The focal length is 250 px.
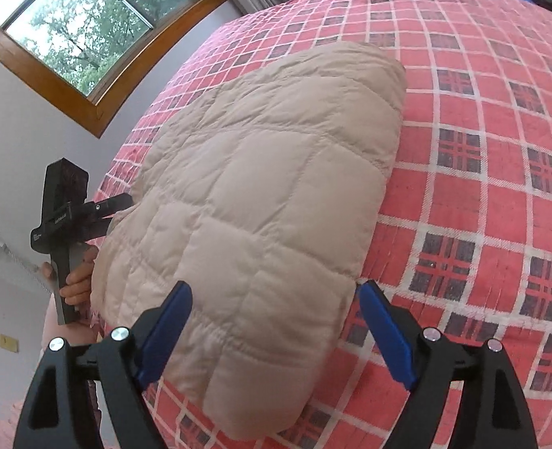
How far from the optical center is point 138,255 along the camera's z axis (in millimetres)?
175

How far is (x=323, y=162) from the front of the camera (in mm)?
133

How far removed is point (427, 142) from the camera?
185mm

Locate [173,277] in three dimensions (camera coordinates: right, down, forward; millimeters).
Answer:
(-66, 35, 147)

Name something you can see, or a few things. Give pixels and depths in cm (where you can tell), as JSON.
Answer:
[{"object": "wood-framed window", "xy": [86, 24]}, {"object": "beige quilted jacket", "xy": [259, 181], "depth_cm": 14.1}, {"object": "pink sleeve", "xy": [54, 331]}]

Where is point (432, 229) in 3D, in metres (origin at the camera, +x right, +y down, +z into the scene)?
(0.120, 0.004, 0.161)

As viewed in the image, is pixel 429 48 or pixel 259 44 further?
pixel 259 44

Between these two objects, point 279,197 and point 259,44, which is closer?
point 279,197

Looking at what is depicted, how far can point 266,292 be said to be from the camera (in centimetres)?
11.7

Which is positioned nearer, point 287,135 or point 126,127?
point 287,135

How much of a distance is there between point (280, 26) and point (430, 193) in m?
0.559

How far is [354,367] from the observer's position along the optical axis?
0.492 feet

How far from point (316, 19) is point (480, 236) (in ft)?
1.790

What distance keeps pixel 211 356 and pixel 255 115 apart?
16.5 centimetres

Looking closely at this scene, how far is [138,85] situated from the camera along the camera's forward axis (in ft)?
3.535

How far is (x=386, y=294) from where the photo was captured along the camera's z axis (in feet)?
0.532

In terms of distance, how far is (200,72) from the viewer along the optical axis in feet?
1.795

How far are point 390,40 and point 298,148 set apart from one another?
0.315 metres
